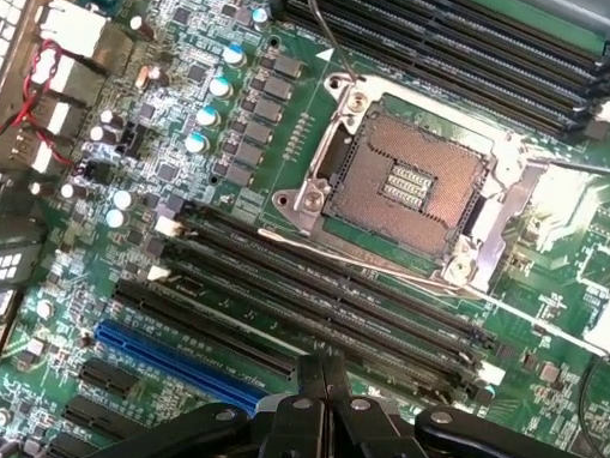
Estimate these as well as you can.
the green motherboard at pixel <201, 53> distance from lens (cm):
21.0
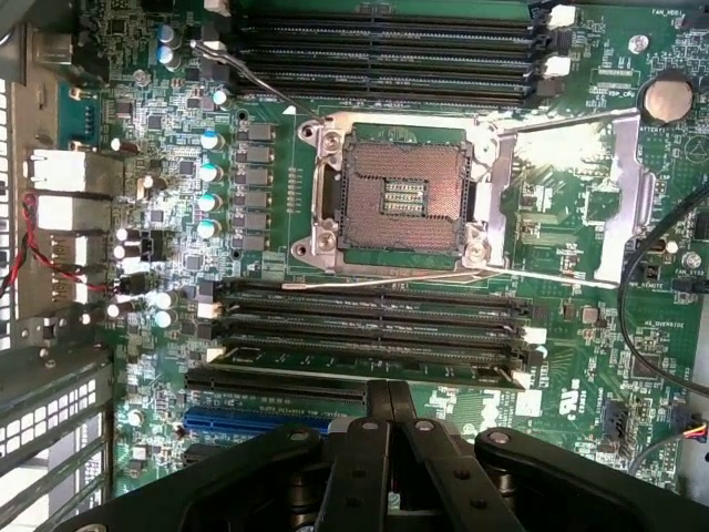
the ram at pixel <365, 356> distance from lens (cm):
21.0
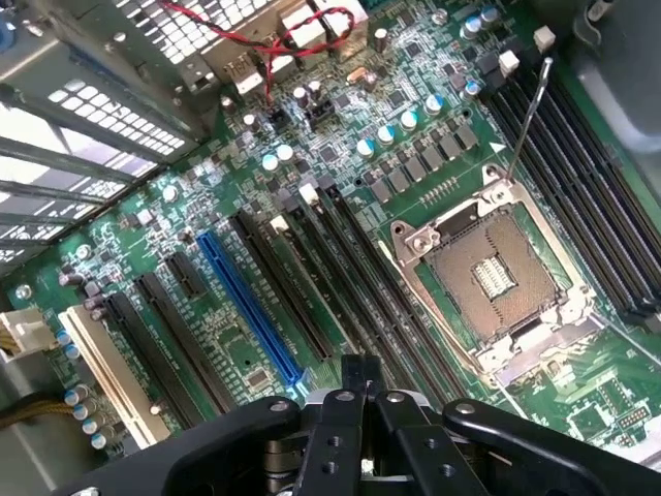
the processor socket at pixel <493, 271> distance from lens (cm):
21.1
